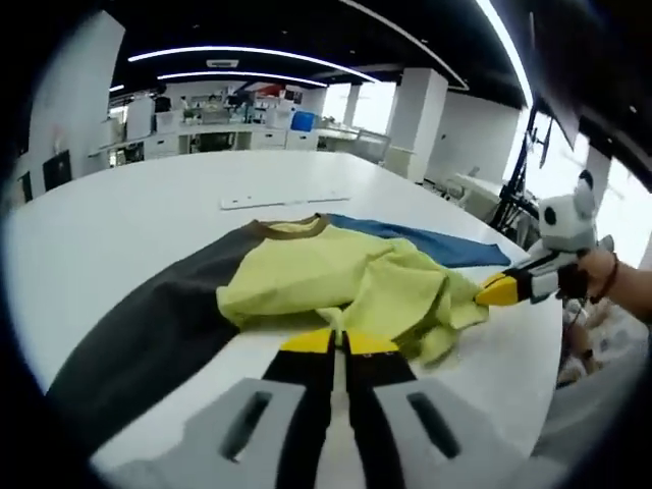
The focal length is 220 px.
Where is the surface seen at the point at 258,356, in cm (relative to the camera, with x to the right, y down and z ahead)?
(-6.7, 10.1, 16.0)

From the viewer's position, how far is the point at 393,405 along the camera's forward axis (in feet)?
0.159

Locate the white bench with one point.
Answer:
[122,219]

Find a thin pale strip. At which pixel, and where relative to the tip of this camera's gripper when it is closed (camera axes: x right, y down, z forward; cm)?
[285, 201], offset (-10.2, -13.4, 31.5)

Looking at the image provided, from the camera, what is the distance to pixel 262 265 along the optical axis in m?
0.252

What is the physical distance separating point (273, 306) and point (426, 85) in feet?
15.564

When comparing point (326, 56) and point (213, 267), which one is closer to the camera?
point (213, 267)

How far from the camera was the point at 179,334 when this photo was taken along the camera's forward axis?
0.146 m

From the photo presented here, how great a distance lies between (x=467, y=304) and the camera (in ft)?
0.622

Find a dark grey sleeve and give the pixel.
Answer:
(153, 326)

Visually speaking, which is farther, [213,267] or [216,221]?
[216,221]

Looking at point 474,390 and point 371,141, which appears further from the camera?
point 371,141

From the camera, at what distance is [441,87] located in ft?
10.822

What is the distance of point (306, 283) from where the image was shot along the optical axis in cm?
20.0

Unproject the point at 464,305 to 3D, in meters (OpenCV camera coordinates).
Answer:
(0.134, 0.067, 0.189)

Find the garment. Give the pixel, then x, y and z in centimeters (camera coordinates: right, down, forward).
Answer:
[336,280], at (0.1, 3.9, 20.7)

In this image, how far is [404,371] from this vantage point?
6.9 centimetres

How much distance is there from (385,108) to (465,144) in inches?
90.05

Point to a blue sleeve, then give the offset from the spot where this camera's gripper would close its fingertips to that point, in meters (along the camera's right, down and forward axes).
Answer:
(428, 242), offset (0.184, -0.046, 0.269)

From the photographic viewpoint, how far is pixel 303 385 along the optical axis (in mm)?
61

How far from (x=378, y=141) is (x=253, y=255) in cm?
274.8

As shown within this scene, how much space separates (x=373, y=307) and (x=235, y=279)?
153 mm
